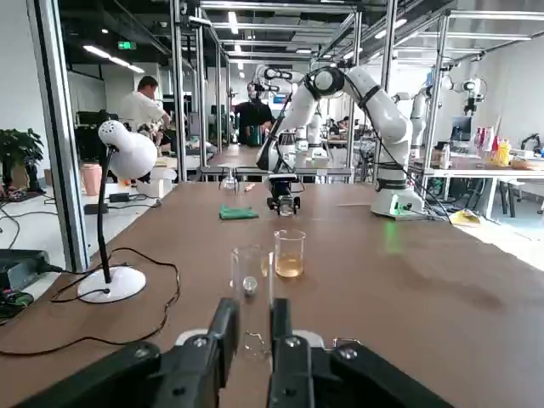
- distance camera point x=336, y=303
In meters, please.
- Somewhere near 0.684 meters.
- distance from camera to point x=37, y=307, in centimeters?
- It's about 64.8 centimeters away.
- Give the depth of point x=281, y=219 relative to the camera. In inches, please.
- That's 49.2 inches.
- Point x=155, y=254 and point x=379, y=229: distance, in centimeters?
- Just about 74.6 centimeters.
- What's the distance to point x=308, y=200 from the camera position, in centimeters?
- I'd say 156.2 centimeters.
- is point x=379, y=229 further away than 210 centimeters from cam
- nope
